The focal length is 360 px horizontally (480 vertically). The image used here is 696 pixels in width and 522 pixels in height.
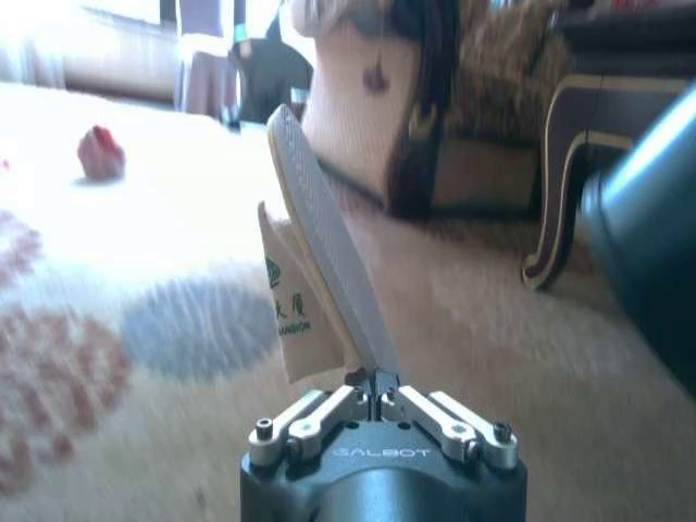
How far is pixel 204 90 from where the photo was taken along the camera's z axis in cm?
267.9

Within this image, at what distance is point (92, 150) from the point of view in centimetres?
109.1

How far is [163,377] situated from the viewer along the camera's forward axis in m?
0.46

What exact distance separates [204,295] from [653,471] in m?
0.71

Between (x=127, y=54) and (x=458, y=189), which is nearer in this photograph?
(x=458, y=189)

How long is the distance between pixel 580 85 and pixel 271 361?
2.821ft

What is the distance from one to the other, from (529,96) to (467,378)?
111.8 centimetres

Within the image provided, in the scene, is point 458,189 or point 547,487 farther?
point 458,189

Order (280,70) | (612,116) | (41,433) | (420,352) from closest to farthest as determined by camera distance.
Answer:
1. (41,433)
2. (420,352)
3. (612,116)
4. (280,70)

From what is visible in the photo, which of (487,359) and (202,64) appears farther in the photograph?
(202,64)

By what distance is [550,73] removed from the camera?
1524 mm

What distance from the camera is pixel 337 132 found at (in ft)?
5.09

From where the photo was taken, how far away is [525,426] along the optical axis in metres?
0.49

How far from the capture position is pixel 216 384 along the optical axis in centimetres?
46.8

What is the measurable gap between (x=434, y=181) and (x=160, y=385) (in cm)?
107.0

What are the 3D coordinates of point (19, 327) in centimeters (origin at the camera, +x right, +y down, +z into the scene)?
(-46.8, 6.7, 49.8)

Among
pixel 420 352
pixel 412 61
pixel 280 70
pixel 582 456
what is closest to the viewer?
pixel 582 456

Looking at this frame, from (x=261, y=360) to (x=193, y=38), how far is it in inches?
121.08

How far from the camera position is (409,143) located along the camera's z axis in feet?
4.00

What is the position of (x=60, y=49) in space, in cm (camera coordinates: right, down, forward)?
(-213.7, -119.0, 260.0)

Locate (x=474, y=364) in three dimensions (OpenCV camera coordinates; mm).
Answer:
(213, 129, 605)

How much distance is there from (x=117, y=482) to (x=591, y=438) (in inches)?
23.16

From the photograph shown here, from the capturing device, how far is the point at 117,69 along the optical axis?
281.8 centimetres
